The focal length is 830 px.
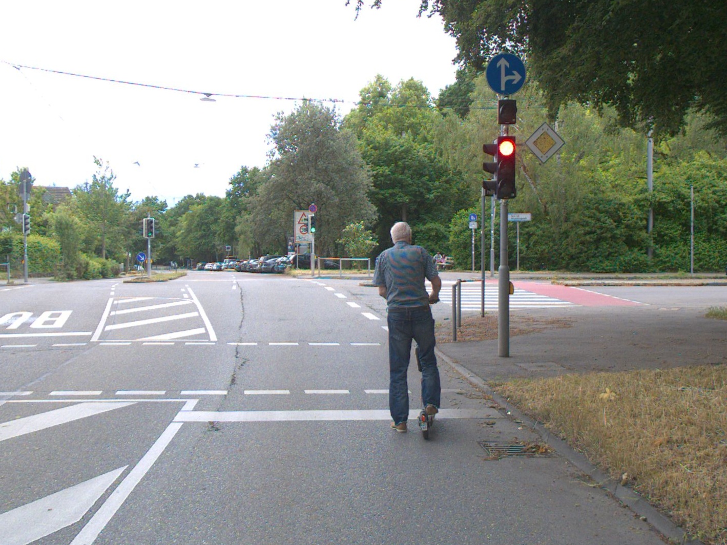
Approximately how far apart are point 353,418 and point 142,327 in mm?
9920

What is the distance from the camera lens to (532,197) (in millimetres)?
44014

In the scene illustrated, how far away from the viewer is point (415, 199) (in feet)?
202

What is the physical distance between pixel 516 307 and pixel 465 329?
6.84m

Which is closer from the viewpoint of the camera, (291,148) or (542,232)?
(542,232)

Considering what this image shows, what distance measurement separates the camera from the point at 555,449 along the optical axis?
6791 mm

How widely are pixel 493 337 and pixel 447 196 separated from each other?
1899 inches

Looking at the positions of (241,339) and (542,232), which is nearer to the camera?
(241,339)

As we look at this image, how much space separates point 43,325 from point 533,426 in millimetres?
12845

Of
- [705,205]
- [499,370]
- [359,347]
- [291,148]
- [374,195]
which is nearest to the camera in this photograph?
[499,370]

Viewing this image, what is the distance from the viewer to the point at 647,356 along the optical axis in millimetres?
11720

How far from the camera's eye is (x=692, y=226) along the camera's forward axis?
4447cm

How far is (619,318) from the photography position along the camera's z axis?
18.2 m

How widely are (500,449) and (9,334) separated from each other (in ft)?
37.9

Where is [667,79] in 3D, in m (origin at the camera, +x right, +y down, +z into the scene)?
(5.77, -3.50, 15.69)

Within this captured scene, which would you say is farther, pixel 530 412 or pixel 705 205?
pixel 705 205

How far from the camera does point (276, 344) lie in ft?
45.6

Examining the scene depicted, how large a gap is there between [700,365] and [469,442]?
3852 mm

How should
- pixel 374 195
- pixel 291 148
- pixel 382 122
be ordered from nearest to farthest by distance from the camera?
pixel 291 148 → pixel 374 195 → pixel 382 122

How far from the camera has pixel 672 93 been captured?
16.0 metres

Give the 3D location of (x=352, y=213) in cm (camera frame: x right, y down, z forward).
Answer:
(-67, -352, 5193)

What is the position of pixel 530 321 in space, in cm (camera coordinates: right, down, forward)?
(361, 102, 1799)

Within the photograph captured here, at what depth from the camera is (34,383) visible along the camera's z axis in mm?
9759
